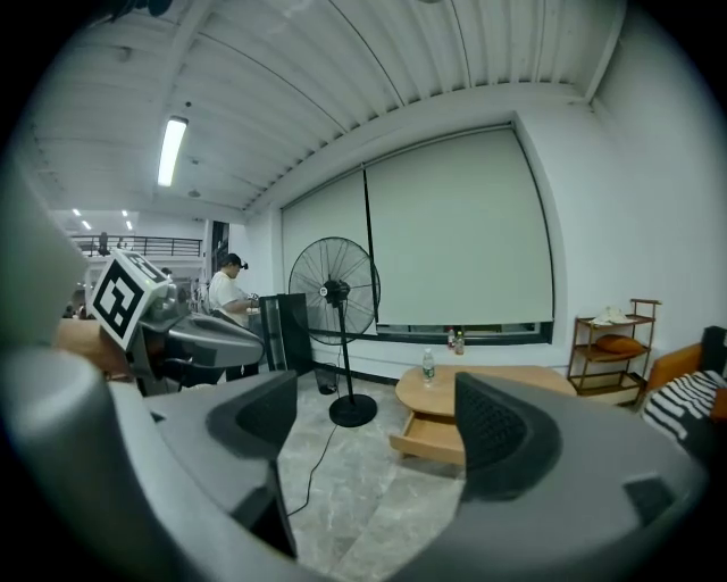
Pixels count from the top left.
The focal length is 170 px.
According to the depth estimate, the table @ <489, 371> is 3.0 ft from the camera.
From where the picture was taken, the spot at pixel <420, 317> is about 5.6 ft away.
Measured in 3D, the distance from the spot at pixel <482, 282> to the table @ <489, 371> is 2.6 ft.
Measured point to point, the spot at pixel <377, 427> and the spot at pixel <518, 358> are 4.1 ft apart.
